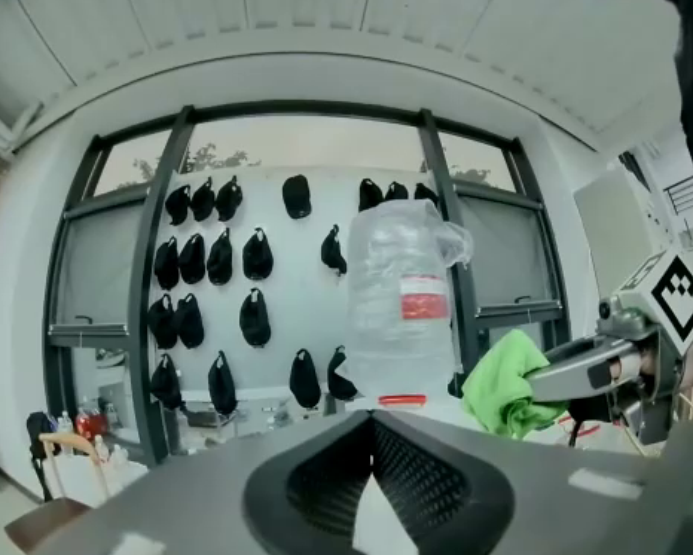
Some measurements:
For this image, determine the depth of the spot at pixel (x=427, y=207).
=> 49.9 cm
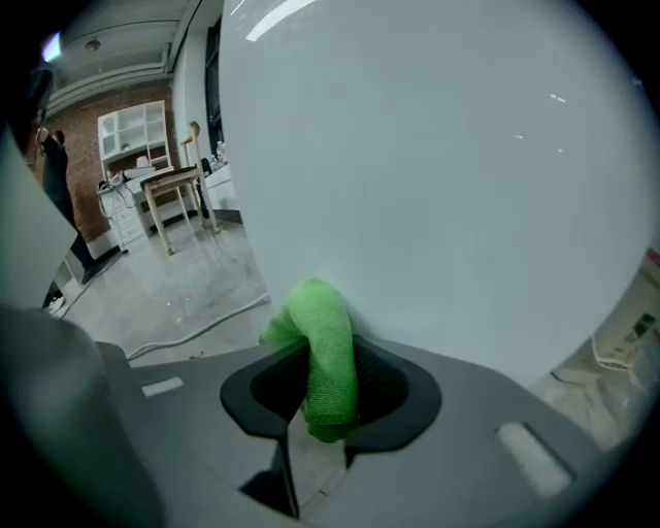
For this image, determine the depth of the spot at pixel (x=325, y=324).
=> 9.5 cm
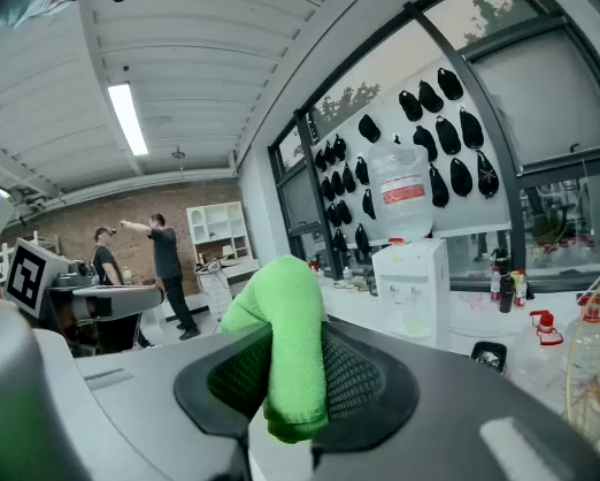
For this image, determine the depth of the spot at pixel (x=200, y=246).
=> 286.0 cm
